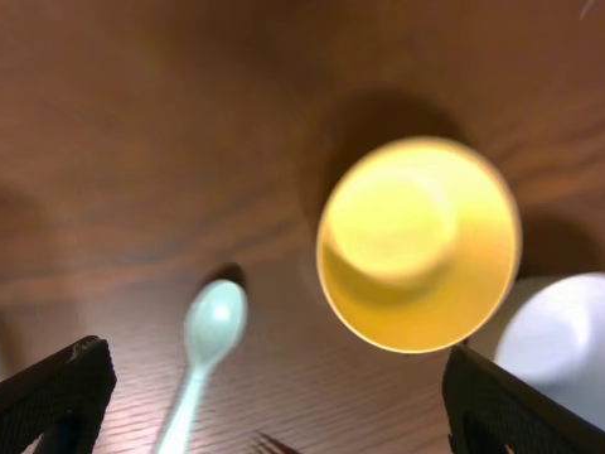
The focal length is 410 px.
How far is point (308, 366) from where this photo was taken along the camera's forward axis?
275 millimetres

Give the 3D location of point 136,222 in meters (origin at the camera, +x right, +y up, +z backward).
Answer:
(-0.102, 0.003, -0.245)

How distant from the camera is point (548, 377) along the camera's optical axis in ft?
1.018

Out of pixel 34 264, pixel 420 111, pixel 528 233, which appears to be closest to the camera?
pixel 34 264

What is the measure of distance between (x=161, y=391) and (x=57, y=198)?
0.137m

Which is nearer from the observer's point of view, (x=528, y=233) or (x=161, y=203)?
(x=161, y=203)

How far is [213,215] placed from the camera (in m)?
0.254

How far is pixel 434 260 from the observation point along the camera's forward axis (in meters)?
0.287

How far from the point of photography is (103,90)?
0.769 feet

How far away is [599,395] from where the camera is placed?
29.6 cm

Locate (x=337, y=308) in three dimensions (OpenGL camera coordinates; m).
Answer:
(0.020, -0.048, -0.245)

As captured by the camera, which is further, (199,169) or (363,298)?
(363,298)

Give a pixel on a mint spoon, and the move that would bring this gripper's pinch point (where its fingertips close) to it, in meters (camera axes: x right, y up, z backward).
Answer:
(203, 341), offset (-0.055, -0.037, -0.158)

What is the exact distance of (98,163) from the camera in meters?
0.237

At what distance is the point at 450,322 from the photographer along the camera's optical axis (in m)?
0.265

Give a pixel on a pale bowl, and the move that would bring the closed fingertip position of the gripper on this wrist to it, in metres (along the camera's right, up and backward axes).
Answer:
(572, 353), offset (0.204, -0.058, -0.217)

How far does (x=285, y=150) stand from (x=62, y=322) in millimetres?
175

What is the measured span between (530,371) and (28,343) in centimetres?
34.2

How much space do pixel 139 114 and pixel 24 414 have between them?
21.0 cm
